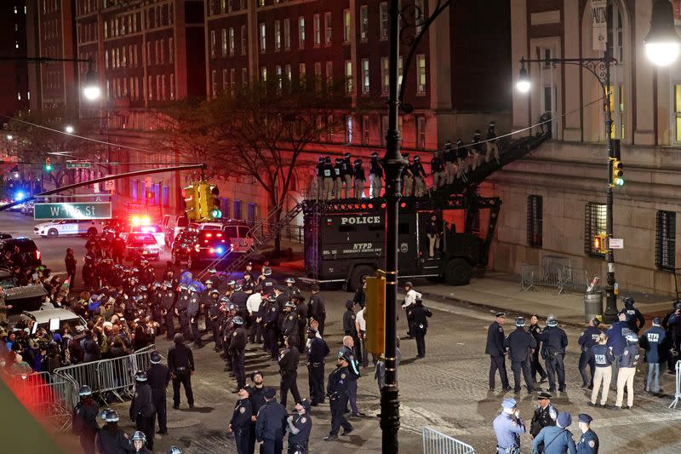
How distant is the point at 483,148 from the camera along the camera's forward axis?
140 feet

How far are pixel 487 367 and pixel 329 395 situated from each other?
6500mm

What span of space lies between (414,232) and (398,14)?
2555 centimetres

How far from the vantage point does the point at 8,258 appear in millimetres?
44812

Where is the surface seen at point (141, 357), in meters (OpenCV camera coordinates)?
(-4.19, 2.75, 21.80)

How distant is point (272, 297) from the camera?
82.7 feet

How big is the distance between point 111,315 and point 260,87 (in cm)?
2840

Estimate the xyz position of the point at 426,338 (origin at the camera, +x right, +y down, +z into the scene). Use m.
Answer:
(2.25, 2.93, 27.19)

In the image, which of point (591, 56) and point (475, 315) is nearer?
point (475, 315)

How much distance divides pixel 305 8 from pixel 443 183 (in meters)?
24.7

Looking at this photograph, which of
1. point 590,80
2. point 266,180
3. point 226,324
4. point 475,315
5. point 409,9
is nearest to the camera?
point 226,324

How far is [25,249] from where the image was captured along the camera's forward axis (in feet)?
150

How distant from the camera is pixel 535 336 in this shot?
66.9 feet

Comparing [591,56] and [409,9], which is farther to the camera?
[409,9]

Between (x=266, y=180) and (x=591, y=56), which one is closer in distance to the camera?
(x=591, y=56)

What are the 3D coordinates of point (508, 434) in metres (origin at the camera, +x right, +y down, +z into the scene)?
(2.26, 2.79, 13.89)

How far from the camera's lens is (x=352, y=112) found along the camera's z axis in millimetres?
55438

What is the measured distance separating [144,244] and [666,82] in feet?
86.9

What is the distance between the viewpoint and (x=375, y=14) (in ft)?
178

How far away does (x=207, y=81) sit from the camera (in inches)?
3054

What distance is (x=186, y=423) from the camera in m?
19.1

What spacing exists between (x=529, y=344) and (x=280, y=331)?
24.8 ft

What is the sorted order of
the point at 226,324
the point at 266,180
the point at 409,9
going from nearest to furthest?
the point at 226,324 → the point at 409,9 → the point at 266,180
